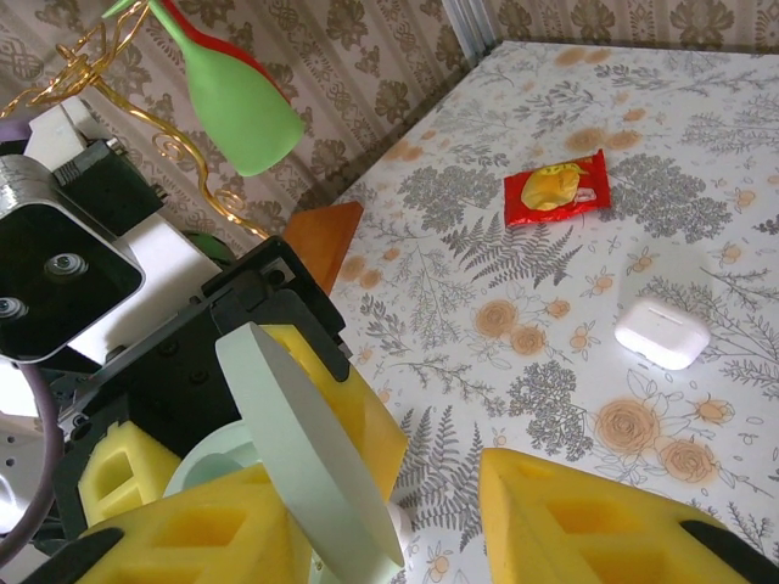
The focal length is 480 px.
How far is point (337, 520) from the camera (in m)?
0.070
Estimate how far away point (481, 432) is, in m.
0.386
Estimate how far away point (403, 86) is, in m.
0.777
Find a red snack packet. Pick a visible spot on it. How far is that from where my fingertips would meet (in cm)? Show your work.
Where the fingertips would meet: at (399, 472), depth ≈ 9.3 cm
Red snack packet: at (561, 191), depth ≈ 47.3 cm
Forward = object depth − fingertip depth = 47.3 − 9.3 = 38.0 cm
Right of the fingertips ≈ 16.7 cm
Down from the fingertips ≈ -13.5 cm
Distance = √(forward² + right² + down²) = √(38.0² + 16.7² + (-13.5)²) = 43.6 cm
